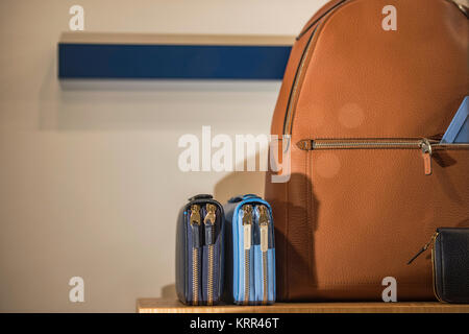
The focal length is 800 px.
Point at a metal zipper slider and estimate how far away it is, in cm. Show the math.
Location: (247, 225)
Opposite edges: (247, 205), (247, 248)
Apparent span = 248 − 205 = 43 px
True span ≈ 5.0 cm
Depth = focal length × true span ÷ apparent span = 800 × 5.0 ÷ 43 = 93.0 cm
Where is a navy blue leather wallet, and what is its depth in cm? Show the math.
Location: (200, 252)
Opposite edges: (198, 304), (201, 195)
Apparent span = √((201 − 198)² + (304 − 195)²) = 109 px
True span ≈ 12.5 cm
Depth = focal length × true span ÷ apparent span = 800 × 12.5 ÷ 109 = 91.7 cm
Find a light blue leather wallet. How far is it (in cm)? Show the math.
Location: (249, 252)
Opposite edges: (247, 195), (251, 304)
Apparent span = √((251 − 247)² + (304 − 195)²) = 109 px
True span ≈ 12.5 cm
Depth = focal length × true span ÷ apparent span = 800 × 12.5 ÷ 109 = 91.7 cm
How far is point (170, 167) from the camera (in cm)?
131.4
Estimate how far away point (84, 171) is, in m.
1.30
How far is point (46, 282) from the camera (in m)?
1.27
